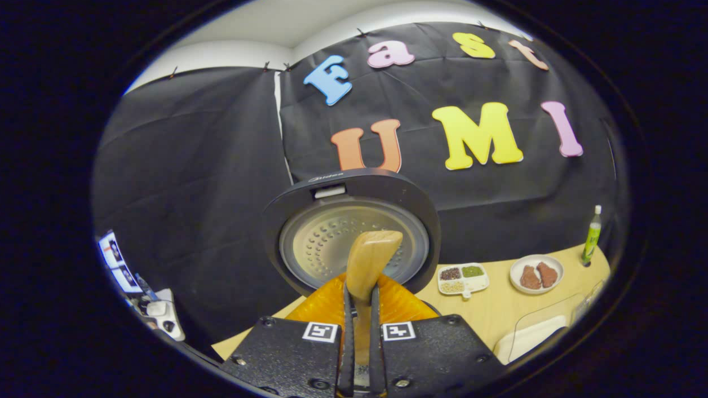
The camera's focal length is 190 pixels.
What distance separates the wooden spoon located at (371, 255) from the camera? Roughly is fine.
10 cm
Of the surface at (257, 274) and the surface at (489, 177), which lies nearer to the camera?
the surface at (489, 177)
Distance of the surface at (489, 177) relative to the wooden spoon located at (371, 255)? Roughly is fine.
70 cm
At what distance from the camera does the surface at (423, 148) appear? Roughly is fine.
65 cm
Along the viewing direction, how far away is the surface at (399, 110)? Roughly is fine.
65 cm
